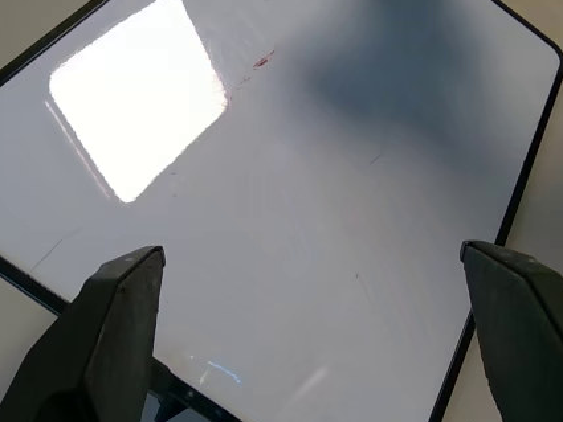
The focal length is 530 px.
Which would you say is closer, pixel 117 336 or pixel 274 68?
pixel 117 336

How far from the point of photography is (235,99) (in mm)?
236

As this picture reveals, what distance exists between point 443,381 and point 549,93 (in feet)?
0.622

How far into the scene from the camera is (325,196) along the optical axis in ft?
0.749

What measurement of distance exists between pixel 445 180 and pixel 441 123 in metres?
0.033

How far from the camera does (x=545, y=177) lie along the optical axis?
26.9 centimetres

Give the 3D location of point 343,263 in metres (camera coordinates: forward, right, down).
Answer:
(0.217, 0.026, 0.022)

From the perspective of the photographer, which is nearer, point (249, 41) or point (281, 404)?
point (281, 404)

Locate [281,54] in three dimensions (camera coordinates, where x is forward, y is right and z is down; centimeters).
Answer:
(25.5, 0.0, -7.5)

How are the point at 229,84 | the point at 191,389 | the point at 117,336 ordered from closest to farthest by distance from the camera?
the point at 117,336 < the point at 191,389 < the point at 229,84

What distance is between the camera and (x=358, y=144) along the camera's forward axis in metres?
0.246

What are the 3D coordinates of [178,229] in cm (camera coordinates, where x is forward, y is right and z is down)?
(20.2, -4.0, 0.7)

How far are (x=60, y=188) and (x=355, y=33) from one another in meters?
0.168

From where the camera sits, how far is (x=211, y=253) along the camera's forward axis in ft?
0.660

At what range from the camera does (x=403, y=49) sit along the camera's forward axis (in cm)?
28.3

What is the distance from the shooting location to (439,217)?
24.1 centimetres

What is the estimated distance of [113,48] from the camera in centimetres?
22.9

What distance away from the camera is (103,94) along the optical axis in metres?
0.218

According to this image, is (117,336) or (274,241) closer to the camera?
(117,336)

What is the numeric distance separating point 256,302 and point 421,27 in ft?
0.619

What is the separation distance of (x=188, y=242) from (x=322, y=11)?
0.149 meters

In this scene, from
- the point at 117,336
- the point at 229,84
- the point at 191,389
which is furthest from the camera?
the point at 229,84

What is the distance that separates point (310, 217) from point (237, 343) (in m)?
0.062
